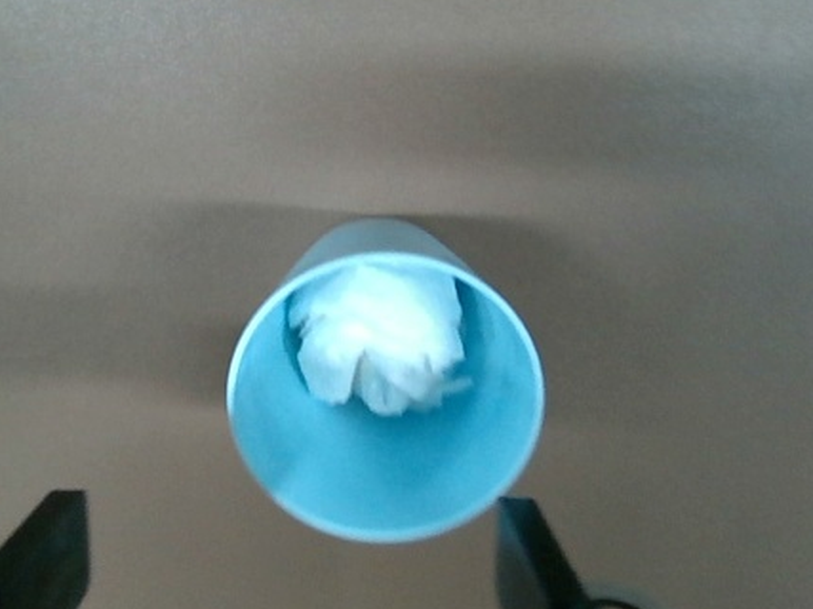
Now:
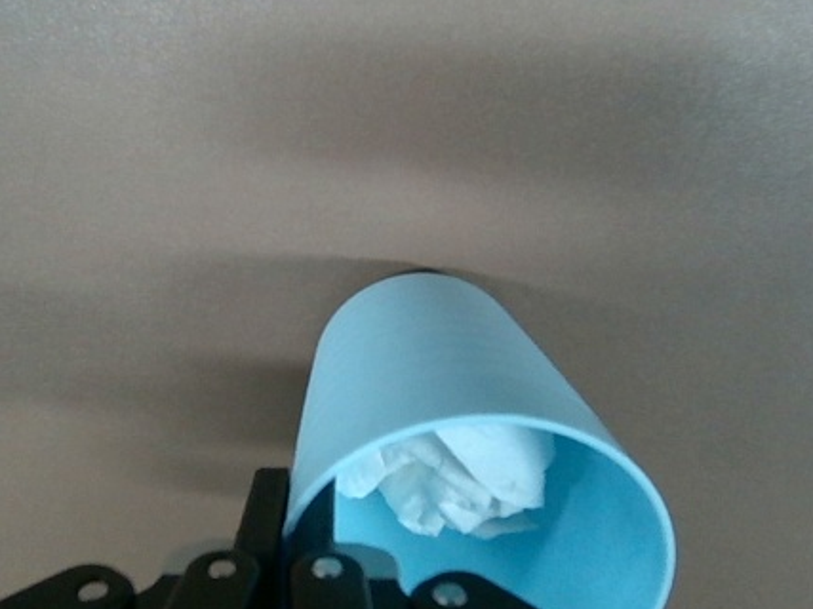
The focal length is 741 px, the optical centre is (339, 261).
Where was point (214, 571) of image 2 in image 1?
on the gripper
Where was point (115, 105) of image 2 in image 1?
[124, 110]
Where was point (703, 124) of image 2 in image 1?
[599, 85]
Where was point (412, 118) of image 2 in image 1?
[362, 101]
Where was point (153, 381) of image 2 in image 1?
[171, 336]
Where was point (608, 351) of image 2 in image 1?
[544, 281]
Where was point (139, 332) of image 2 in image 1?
[157, 295]
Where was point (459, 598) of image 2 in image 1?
on the gripper
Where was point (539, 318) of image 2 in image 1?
[484, 258]
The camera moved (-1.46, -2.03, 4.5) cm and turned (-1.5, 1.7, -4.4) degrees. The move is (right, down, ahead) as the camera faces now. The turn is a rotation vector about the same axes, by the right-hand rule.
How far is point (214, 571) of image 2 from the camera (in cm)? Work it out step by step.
In image 1: it moves with the camera, so can't triangulate
Depth by eye ~ 11.7 cm
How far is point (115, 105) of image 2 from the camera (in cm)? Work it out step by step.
In image 1: (124, 110)
Lens distortion: small
Without the rotation = (124, 110) rotated by (1.5, -1.7, 4.4) degrees = (112, 71)
Shift in y = 71 - 105 = -34 px
Pixels from centre = 71 - 261 = -190 px
Depth = (focal length * move down - pixels from centre * move ahead) / shift = (741 * (-2.03) - (-190) * 4.5) / (-34) = (-1504.23 - (-855)) / (-34) = -649.23 / (-34) = 19.1 cm
